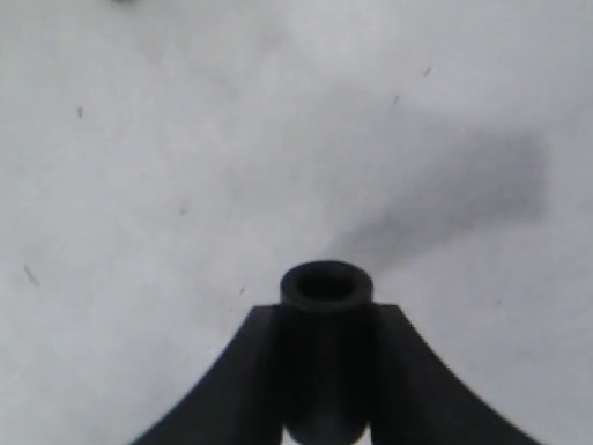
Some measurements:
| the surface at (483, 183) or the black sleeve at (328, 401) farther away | the surface at (483, 183) |
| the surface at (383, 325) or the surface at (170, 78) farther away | the surface at (170, 78) |
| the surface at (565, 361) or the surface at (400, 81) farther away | the surface at (565, 361) |
